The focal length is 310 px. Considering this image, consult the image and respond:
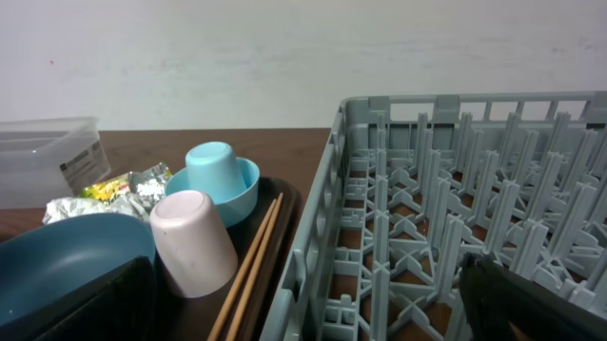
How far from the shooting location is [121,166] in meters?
0.550

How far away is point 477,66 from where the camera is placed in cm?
51.9

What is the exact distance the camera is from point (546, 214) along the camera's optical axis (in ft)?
1.103

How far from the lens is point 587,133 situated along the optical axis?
334mm

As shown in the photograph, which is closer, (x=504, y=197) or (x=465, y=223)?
(x=504, y=197)

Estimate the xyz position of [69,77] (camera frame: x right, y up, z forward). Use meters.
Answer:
(-0.515, 0.205, 0.668)

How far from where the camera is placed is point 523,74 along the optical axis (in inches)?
20.13

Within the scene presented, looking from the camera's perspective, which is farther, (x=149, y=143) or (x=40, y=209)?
(x=149, y=143)

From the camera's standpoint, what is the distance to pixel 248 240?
1.143ft

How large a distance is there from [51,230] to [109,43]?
44.4cm

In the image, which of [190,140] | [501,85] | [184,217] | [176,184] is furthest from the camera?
[190,140]

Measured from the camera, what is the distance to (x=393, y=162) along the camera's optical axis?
45.0 cm

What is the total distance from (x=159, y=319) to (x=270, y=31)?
476 mm

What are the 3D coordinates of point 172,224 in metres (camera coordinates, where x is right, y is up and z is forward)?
(-0.109, -0.045, 0.257)

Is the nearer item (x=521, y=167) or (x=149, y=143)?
(x=521, y=167)

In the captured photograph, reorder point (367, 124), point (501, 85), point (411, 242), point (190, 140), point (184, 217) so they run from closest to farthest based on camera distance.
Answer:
point (184, 217) < point (411, 242) < point (367, 124) < point (501, 85) < point (190, 140)

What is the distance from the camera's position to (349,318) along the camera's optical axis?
0.808ft

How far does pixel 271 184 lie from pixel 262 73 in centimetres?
25.5

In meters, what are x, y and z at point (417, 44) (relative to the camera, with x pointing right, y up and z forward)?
(0.191, 0.213, 0.518)

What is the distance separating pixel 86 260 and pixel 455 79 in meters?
0.598

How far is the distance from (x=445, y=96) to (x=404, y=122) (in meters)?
0.064

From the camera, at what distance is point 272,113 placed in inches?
24.60

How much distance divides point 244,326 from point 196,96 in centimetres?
50.5
